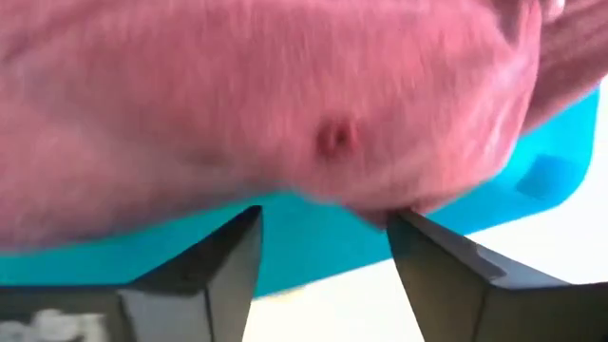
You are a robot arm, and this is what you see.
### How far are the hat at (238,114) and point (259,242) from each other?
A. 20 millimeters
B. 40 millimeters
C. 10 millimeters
B. 40 millimeters

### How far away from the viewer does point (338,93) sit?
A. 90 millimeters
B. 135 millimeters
A. 90 millimeters

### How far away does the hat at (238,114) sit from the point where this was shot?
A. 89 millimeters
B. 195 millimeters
A. 89 millimeters

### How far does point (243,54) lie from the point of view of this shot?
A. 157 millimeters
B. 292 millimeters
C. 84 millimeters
C. 84 millimeters

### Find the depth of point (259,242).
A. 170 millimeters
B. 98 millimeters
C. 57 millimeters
B. 98 millimeters

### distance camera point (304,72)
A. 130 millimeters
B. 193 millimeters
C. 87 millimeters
C. 87 millimeters

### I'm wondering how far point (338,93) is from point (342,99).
2 millimeters

